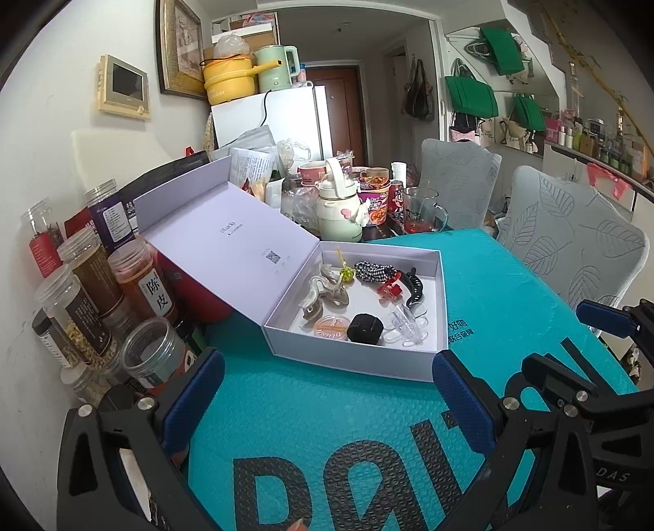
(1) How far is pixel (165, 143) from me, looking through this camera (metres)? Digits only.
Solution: 0.578
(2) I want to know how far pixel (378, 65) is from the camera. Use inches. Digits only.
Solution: 95.2
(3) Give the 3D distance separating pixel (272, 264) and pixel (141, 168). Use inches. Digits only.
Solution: 17.2
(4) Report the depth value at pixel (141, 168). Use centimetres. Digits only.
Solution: 43.7
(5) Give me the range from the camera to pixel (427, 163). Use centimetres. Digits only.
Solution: 95.2
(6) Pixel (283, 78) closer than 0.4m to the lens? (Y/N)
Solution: N
